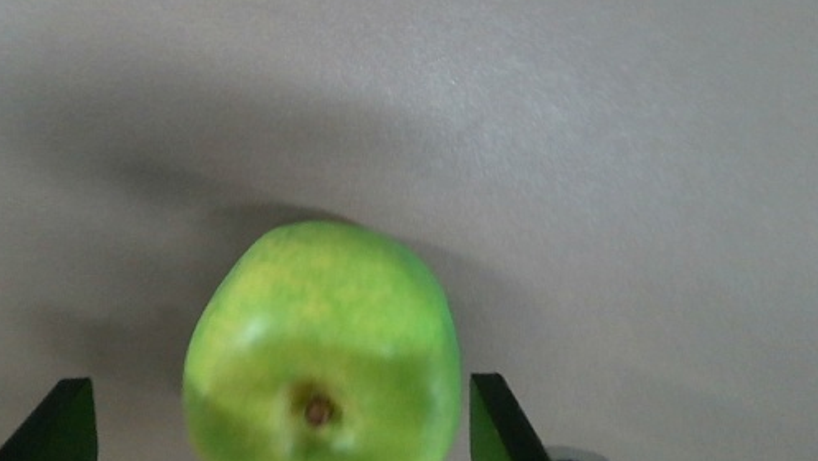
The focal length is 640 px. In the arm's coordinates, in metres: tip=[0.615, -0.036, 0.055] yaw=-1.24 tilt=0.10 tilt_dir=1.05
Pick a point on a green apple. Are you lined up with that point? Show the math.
Green apple: pixel (323, 379)
Where the gripper would land: (282, 387)
Gap right in the image ≈ 0.010 m
Gap up in the image ≈ 0.005 m
Image right, in the arm's axes = (cos(yaw), sin(yaw)) = (cos(-1.24), sin(-1.24)) = (0.325, -0.946)
Image up, in the arm's axes = (-sin(yaw), cos(yaw)) = (0.946, 0.325)
Move = gap right × image right + gap up × image up = 0.010 × (0.325, -0.946) + 0.005 × (0.946, 0.325) = (0.008, -0.008) m
Goal = tip + move = (0.615, -0.036) + (0.008, -0.008) = (0.623, -0.044) m
Distance to move = √(0.008² + (-0.008)²) = 0.011 m
Lined up (within 0.02 m)? 0.011 < 0.02, so yes
